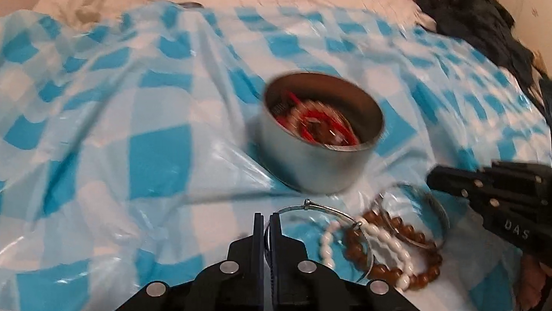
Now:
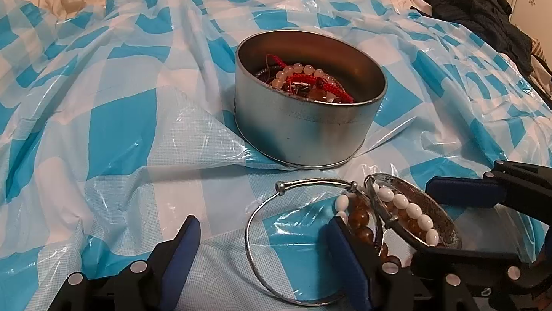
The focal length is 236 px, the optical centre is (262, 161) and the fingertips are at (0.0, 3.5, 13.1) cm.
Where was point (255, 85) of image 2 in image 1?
[277, 128]
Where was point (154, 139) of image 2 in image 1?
[189, 168]
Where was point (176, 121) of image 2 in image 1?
[209, 154]
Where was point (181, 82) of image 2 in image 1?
[207, 113]
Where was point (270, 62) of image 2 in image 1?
[286, 98]
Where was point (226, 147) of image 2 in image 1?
[253, 177]
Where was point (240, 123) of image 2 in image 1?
[262, 154]
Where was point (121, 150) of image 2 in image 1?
[161, 177]
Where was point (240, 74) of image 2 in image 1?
[265, 117]
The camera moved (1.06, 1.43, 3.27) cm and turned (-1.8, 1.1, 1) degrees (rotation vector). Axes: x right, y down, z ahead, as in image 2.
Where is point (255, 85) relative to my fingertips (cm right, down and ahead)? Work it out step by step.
Match in image 1: (277, 128)
Lens distortion: too large to triangulate
Depth by eye ≈ 11.6 cm
Right of the camera ≈ -0.3 cm
Down from the camera ≈ -3.9 cm
Offset = (right, down, depth) - fingertips = (-0.3, -3.9, 11.6) - (0.0, 3.5, 13.1) = (-0.3, -7.4, -1.5) cm
If I closed now, would that point be between the fingertips? no
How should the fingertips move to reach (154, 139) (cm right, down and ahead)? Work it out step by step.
Match in image 1: (189, 168)
Lens distortion: too large to triangulate
Depth by eye ≈ 13.0 cm
Right of the camera ≈ -6.5 cm
Down from the camera ≈ -1.3 cm
Offset = (right, down, depth) - fingertips = (-6.5, -1.3, 13.0) - (0.0, 3.5, 13.1) = (-6.5, -4.8, -0.1) cm
If I closed now, would that point be between the fingertips? no
